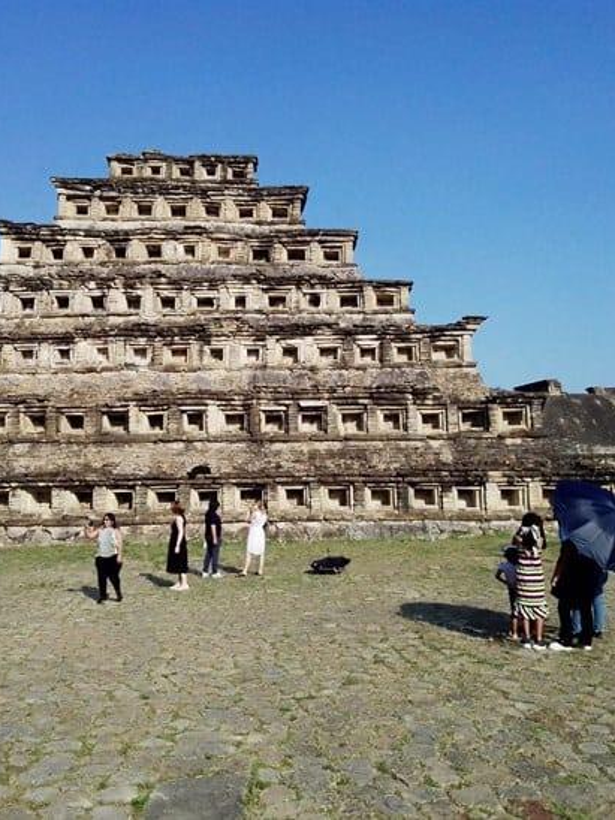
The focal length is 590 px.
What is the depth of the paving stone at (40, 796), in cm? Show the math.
Endpoints: (24, 795), (59, 793)
Actual span: about 29.6 cm
Span in the image = sqrt((59 - 24)^2 + (795 - 793)^2) = 35 px
Depth = focal length * actual span / span in the image = 590 * 29.6 / 35 = 499.0 cm
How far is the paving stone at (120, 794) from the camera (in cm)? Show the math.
Endpoints: (98, 795), (138, 794)
Actual span: about 34.4 cm
Span in the image = sqrt((138 - 98)^2 + (795 - 794)^2) = 40 px
Depth = focal length * actual span / span in the image = 590 * 34.4 / 40 = 507.4 cm
